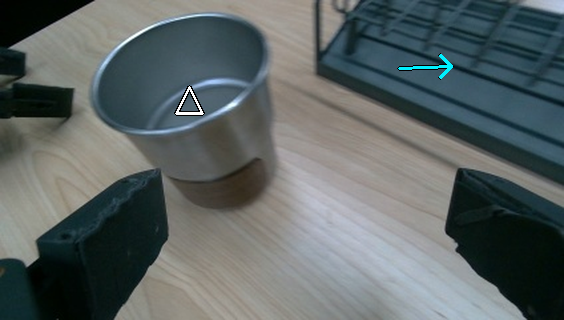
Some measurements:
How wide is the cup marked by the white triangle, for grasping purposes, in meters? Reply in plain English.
It's about 0.072m across.

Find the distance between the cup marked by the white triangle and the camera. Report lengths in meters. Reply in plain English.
It's 0.167m away.

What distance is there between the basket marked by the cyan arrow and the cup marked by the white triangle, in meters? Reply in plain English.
~0.171m

